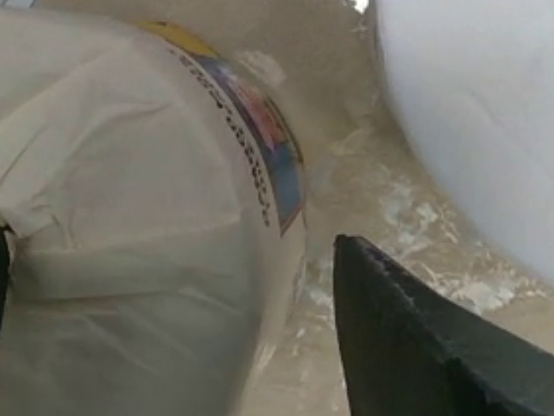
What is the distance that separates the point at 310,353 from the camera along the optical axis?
0.257 meters

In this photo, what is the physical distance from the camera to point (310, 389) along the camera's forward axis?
10.21 inches

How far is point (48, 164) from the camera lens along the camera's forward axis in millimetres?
136

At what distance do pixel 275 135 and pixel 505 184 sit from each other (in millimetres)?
80

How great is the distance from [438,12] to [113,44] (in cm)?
5.7

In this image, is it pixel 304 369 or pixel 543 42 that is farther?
pixel 304 369

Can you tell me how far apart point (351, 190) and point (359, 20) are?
5.3cm

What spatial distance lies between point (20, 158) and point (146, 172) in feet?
0.077

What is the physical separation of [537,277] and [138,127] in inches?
2.84

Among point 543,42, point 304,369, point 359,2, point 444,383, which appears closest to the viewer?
point 444,383

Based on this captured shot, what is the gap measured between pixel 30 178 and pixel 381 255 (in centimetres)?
6.3

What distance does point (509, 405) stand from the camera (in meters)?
0.074

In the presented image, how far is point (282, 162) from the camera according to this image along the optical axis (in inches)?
7.68

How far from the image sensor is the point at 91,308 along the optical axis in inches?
5.53

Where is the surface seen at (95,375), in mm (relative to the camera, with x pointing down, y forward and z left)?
(31, 142, 33)

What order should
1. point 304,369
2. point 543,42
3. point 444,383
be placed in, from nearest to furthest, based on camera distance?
point 444,383 → point 543,42 → point 304,369

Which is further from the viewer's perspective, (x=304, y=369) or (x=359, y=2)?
(x=304, y=369)

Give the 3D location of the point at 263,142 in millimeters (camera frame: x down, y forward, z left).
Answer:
(-15, 171, 3)

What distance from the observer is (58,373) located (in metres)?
0.143

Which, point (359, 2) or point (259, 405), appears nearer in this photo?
point (359, 2)

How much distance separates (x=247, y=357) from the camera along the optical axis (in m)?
0.146

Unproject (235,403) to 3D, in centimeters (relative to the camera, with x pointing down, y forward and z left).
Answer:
(3.6, 14.9, 0.8)

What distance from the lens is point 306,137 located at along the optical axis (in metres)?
0.245
